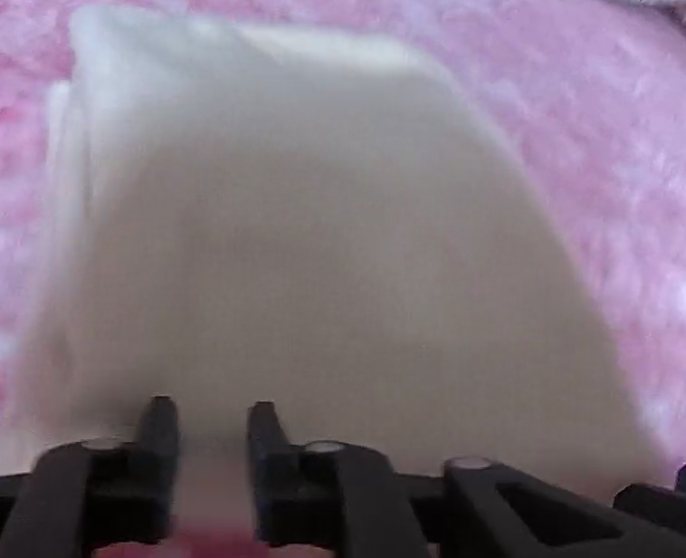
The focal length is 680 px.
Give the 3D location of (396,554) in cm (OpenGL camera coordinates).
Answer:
(0.7, -3.2, -7.5)

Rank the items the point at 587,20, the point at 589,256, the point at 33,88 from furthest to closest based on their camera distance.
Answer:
the point at 587,20
the point at 589,256
the point at 33,88

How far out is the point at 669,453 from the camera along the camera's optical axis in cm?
29.1

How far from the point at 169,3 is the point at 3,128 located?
0.204 meters

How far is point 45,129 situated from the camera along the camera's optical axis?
0.289 m

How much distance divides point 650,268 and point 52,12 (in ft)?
1.362

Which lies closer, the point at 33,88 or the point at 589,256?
the point at 33,88

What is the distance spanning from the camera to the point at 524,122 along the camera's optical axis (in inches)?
19.65

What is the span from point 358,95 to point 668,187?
1.119 ft

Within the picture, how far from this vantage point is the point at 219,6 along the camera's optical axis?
1.503ft

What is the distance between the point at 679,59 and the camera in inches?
34.24

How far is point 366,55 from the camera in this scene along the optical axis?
0.363m

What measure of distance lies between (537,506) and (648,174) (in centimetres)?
51.4

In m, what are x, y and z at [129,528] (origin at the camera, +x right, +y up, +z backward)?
(-0.031, -0.038, -0.094)

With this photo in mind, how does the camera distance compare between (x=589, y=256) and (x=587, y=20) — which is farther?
(x=587, y=20)

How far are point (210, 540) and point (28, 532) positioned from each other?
0.121 meters

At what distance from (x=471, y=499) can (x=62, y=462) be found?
0.059 metres

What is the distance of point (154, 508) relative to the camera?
0.309 ft

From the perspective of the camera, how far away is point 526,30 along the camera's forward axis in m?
0.676

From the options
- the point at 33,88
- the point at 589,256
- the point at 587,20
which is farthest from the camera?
the point at 587,20

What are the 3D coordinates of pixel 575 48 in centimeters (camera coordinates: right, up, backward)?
(26.5, 24.7, -69.4)

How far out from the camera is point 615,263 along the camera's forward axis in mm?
399
